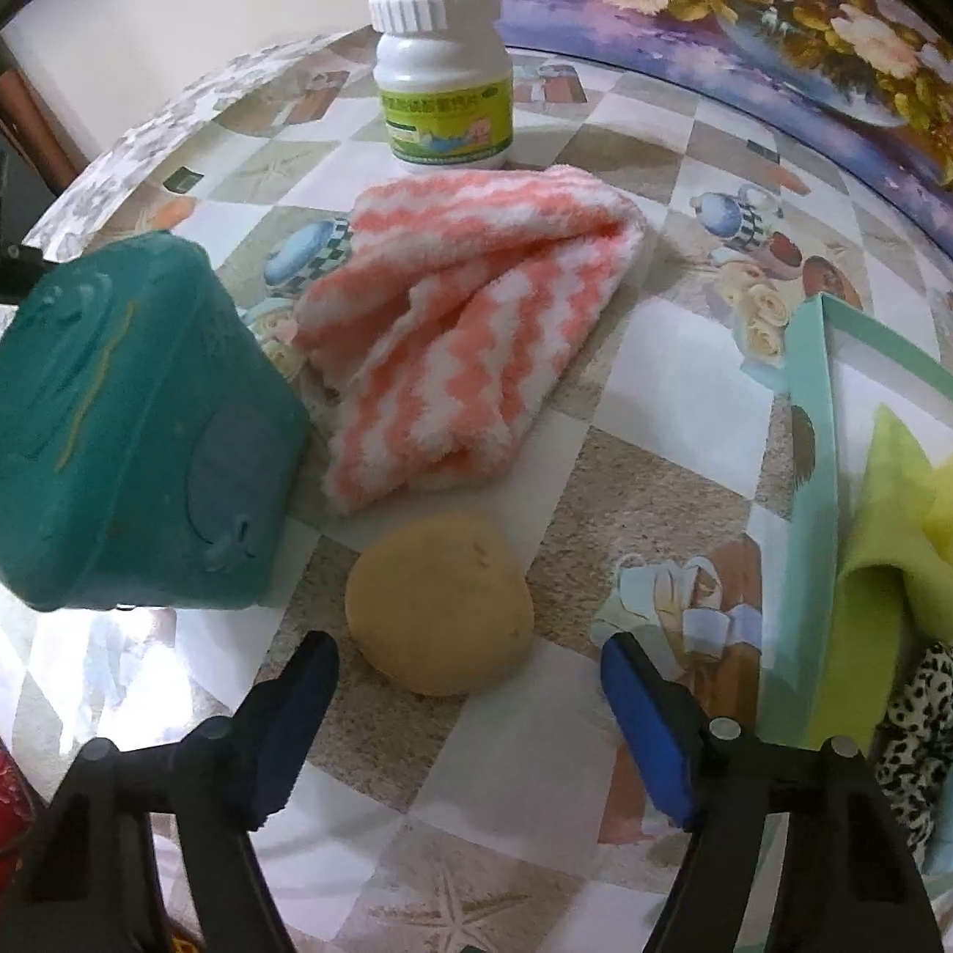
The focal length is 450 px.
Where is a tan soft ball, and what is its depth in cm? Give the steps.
Pixel: (439, 600)
Edges: (399, 528), (479, 688)
Size in pixels = √((479 − 399)² + (688 − 528)²) = 179 px
True size ≈ 4.7 cm
Depth = focal length × true size ÷ size in pixels = 450 × 4.7 ÷ 179 = 11.8 cm
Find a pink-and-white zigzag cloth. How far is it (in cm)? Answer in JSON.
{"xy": [476, 282], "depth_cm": 12.4}
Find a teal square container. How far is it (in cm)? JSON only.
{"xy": [125, 461], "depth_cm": 5.9}
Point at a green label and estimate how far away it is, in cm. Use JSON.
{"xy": [435, 137], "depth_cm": 13.7}
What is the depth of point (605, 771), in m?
0.110
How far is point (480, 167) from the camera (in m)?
0.156
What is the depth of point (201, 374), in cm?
7.3
